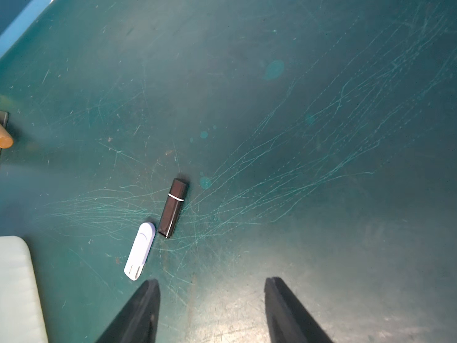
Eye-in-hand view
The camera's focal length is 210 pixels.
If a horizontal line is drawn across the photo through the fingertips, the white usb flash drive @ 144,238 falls above it.
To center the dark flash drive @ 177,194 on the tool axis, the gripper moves 1.2 inches to the left and 0.9 inches down.
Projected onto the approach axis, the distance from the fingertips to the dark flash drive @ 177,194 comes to 4.8 inches.
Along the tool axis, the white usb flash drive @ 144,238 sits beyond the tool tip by 4.4 inches.
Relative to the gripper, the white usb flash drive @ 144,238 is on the left.
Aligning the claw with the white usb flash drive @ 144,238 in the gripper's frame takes 2.7 inches to the left and 2.7 inches down.
